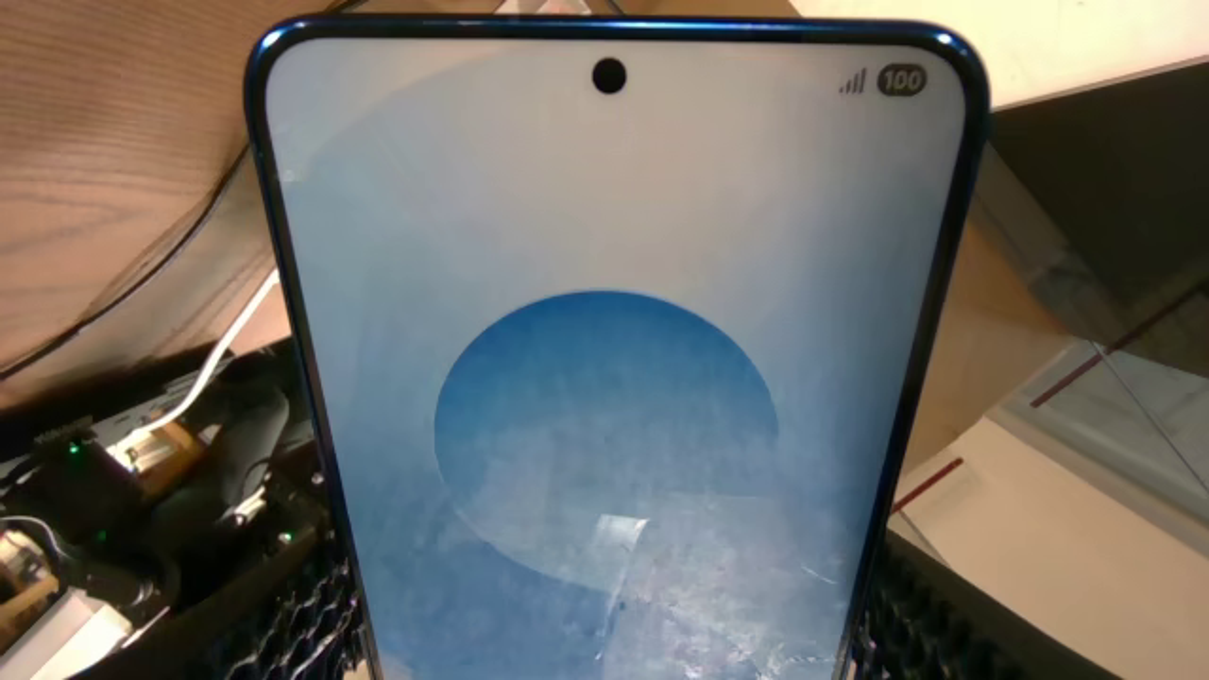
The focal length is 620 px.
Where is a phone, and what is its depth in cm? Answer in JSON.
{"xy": [618, 214], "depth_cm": 7.0}
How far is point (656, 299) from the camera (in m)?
0.073
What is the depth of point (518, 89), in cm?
6.5
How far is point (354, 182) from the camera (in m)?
0.069
